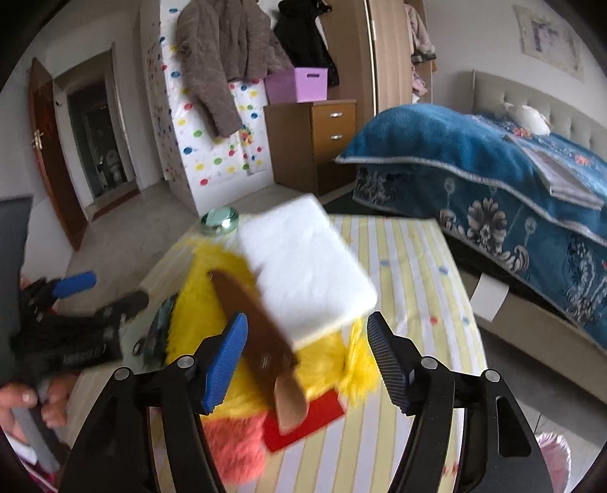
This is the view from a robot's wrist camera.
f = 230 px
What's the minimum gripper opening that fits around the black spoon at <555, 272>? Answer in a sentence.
I don't see the black spoon anywhere in the frame.

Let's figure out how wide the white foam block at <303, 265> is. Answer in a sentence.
The white foam block at <303, 265> is roughly 63 millimetres across.

